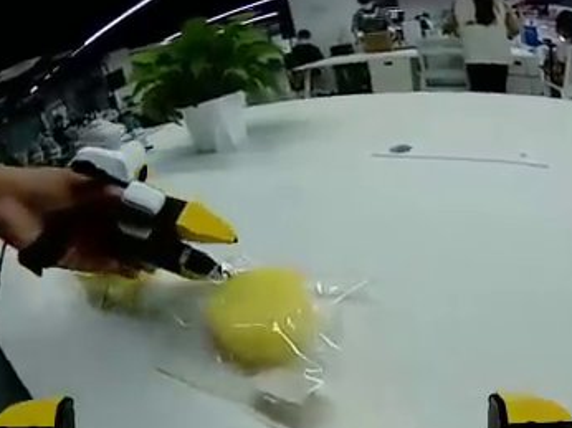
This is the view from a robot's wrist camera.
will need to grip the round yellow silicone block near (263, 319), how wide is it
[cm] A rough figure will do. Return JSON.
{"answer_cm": 8}

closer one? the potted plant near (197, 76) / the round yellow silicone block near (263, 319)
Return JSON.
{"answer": "round yellow silicone block"}

